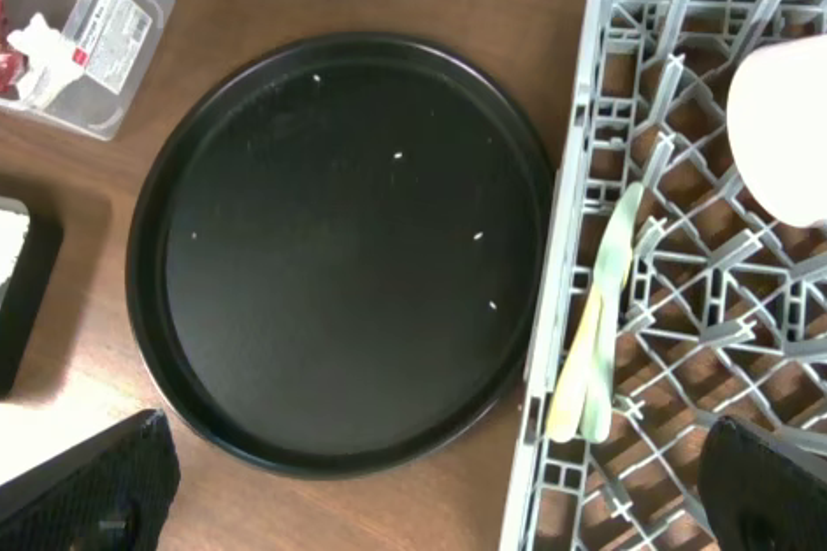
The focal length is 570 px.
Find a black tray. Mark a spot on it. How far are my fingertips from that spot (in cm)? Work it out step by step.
Where the fingertips would meet: pixel (438, 441), depth ≈ 9.5 cm
Black tray: pixel (336, 241), depth ≈ 46.9 cm
Forward = object depth - fingertip depth = 46.9 - 9.5 = 37.4 cm
Right of the fingertips ≈ -8.4 cm
Down from the fingertips ≈ -2.8 cm
Distance = sqrt(forward^2 + right^2 + down^2) = sqrt(37.4^2 + (-8.4)^2 + (-2.8)^2) = 38.4 cm
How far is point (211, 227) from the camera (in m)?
0.49
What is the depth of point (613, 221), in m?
0.39
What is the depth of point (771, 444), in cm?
7.9
